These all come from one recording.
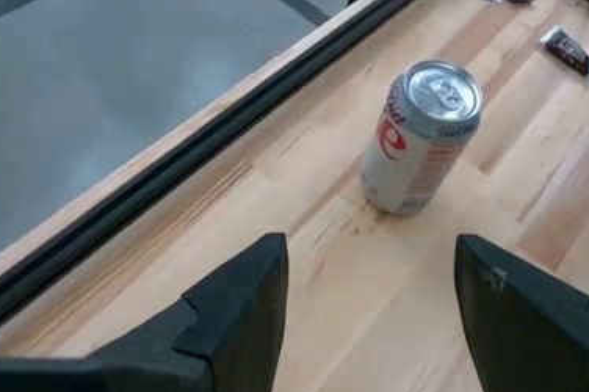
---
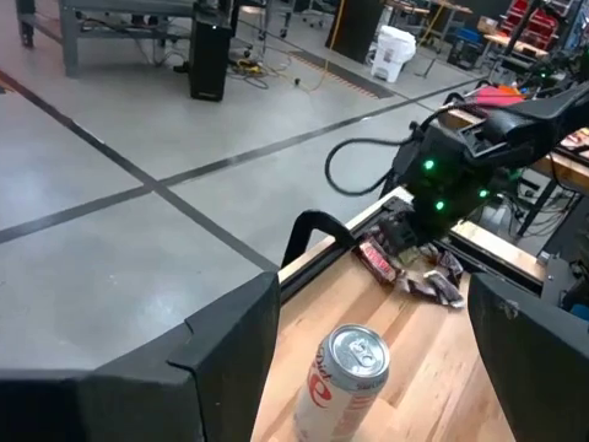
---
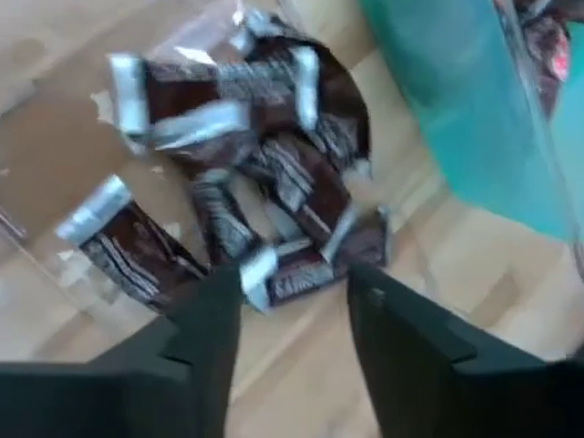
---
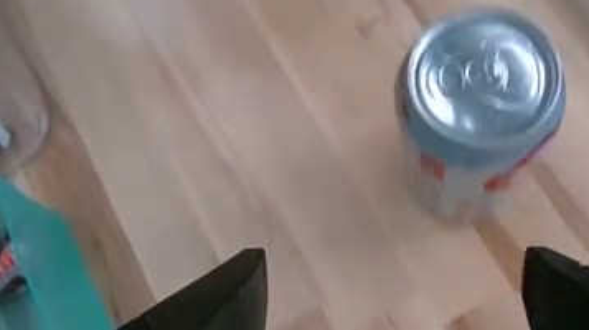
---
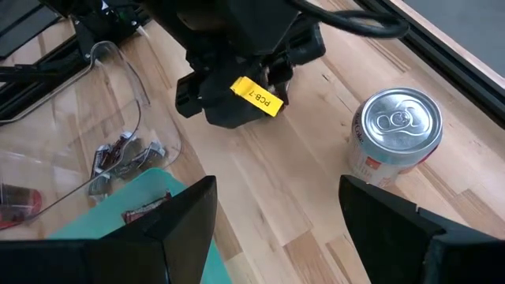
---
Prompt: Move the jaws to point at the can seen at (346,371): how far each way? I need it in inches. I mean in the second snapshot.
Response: left 0.3 inches and down 6.5 inches

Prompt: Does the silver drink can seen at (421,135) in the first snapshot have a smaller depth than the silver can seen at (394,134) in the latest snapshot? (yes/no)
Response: no

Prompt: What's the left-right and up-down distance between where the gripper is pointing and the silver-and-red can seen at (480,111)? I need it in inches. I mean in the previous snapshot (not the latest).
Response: right 1.4 inches and up 0.4 inches

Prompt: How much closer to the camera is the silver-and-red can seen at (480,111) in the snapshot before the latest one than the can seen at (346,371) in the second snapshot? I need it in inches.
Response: 5.2 inches

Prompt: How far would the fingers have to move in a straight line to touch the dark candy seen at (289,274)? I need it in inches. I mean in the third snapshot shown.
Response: about 3.2 inches

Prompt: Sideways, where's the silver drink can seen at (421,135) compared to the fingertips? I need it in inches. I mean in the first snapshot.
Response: right 1.9 inches

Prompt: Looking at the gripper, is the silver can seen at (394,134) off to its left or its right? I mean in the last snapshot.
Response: right

